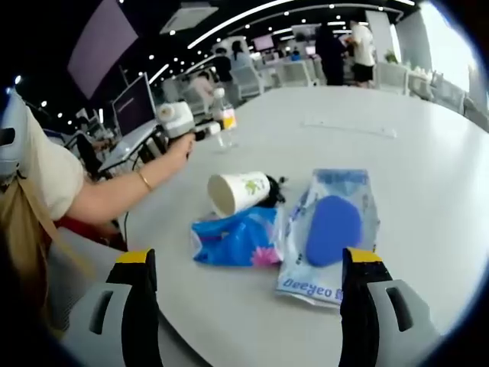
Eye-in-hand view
Sanity check: how long is the paper cup located at (x=233, y=193) really (cm)? Reply in plain English.
9.2 cm.

Grasp planning: width of the paper cup located at (x=233, y=193) (cm)? Reply in plain English.
Looks like 5.1 cm.

Can you estimate how far the blue plastic bag located at (x=245, y=238) is from the paper cup located at (x=233, y=193) (cm)? Reply in plain English.
Around 6.2 cm, point to point.

